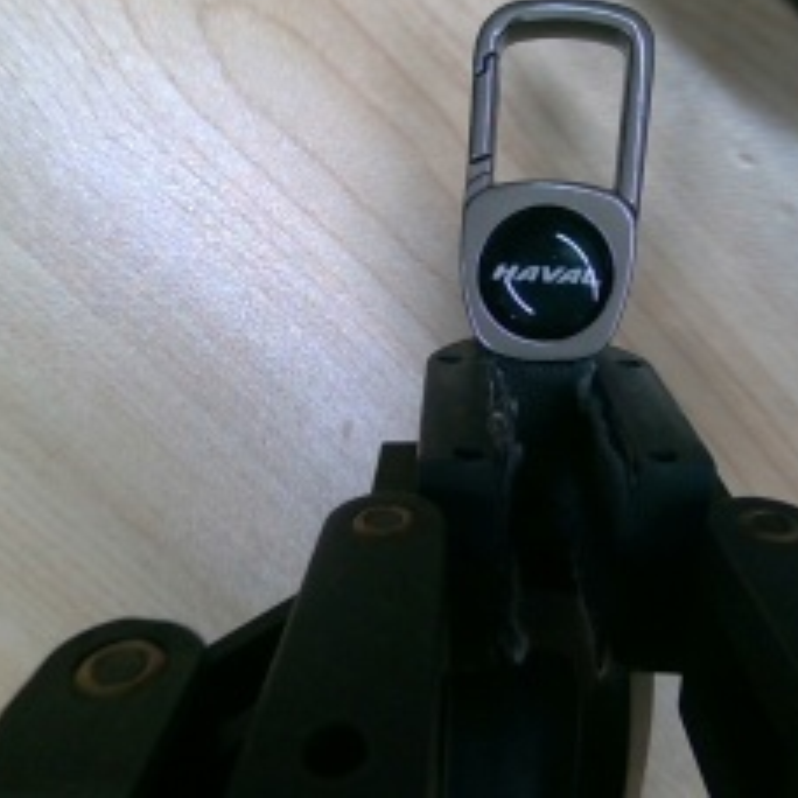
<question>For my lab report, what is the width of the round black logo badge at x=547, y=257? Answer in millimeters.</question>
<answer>~15 mm</answer>
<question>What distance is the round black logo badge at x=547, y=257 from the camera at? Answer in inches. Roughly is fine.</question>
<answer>~3 in</answer>
